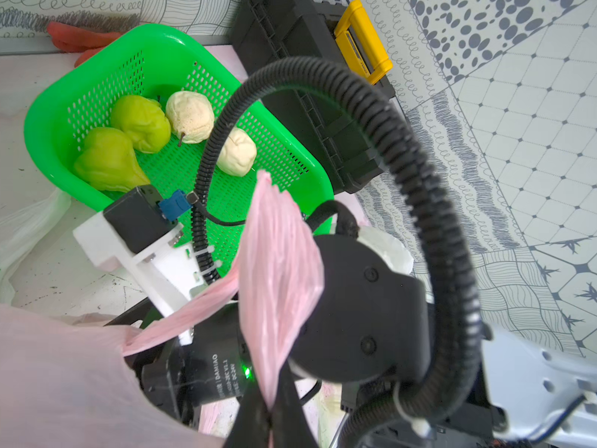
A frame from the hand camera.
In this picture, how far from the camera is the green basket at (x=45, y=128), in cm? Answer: Approx. 20.6 centimeters
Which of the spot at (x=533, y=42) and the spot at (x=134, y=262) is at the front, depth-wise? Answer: The spot at (x=134, y=262)
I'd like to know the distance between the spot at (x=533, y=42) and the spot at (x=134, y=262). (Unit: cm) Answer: Approx. 64.3 centimeters
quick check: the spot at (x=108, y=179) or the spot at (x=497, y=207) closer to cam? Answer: The spot at (x=108, y=179)
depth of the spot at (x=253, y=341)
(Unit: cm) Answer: Approx. 8.1 centimeters
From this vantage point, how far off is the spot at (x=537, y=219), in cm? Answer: Approx. 55.6 centimeters
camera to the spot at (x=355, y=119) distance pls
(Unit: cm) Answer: Approx. 7.2 centimeters
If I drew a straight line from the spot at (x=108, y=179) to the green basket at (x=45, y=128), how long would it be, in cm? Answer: Approx. 7.1 centimeters
